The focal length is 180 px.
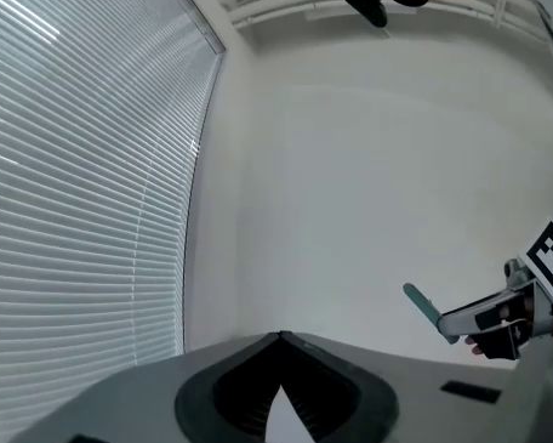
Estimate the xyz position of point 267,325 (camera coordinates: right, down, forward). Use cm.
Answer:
(-3.7, 42.4, 66.9)

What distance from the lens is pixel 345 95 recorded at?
2.837 feet

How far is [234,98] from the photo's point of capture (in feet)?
3.092

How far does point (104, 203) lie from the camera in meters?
0.343

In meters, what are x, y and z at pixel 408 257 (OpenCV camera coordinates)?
(0.485, 0.122, 0.581)

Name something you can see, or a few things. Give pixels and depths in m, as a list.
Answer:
- knife (418,297): 0.196 m

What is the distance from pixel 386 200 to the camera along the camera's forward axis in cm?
66.5

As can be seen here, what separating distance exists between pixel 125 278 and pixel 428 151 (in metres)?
1.172

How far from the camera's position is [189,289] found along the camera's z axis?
20.56 inches

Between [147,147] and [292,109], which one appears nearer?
[147,147]

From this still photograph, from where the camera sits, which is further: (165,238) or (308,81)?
(308,81)

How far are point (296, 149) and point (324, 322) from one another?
0.762m

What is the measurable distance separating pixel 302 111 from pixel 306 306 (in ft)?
3.122

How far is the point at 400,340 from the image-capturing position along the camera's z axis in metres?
0.501

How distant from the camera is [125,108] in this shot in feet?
1.289

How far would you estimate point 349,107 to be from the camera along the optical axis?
83.5cm

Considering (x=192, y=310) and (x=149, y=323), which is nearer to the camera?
(x=149, y=323)

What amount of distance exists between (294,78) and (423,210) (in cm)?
104.5
